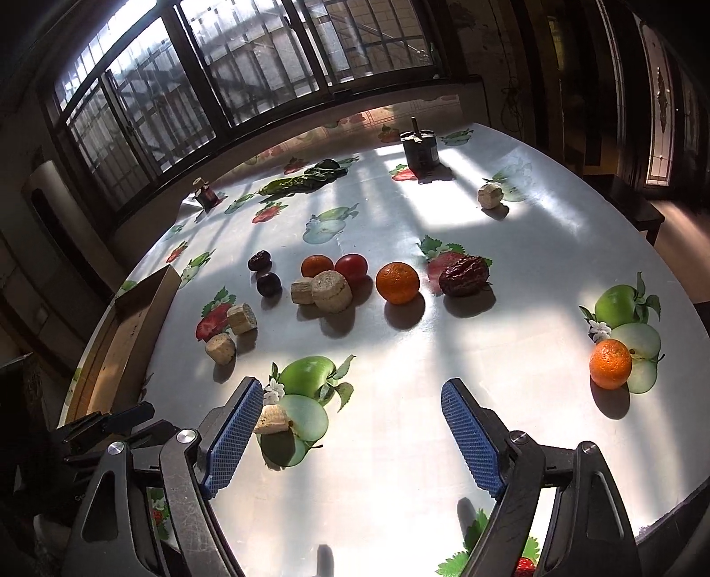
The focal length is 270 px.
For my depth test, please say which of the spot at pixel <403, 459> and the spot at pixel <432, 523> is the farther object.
the spot at pixel <403, 459>

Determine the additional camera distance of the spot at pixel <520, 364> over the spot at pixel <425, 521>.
roughly 4.2 centimetres

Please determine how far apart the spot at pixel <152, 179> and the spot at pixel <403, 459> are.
roughly 201.9 centimetres

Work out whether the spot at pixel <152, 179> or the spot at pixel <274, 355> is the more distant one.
the spot at pixel <152, 179>

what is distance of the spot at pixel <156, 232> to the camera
roughly 148.0 centimetres

